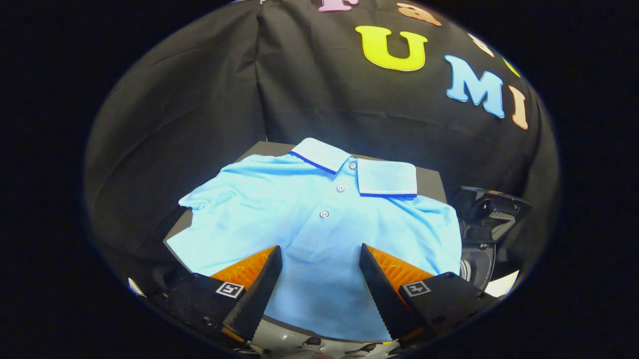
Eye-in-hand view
I need to know which of the light blue polo shirt seen at [319, 224] and pixel [435, 151] is farther from the camera.

pixel [435, 151]

Depth of the dark tabletop seen at [429, 182] from the viewer in m? Number only.

0.237

Pixel [283, 86] further away than pixel [387, 137]?

no

Of pixel [313, 184] and pixel [296, 220], which sits deeper in the scene?

pixel [313, 184]

Estimate the camera's range to pixel [309, 74]. Report lengths in m. Number only.

0.567

Give the depth of pixel [397, 292] relative to the camera. Report lengths in m. Number only.

0.070

Please determine how far apart the dark tabletop seen at [429, 182] and the light blue polo shirt seen at [319, 224] are. Report lengths in m. Number only.

0.202

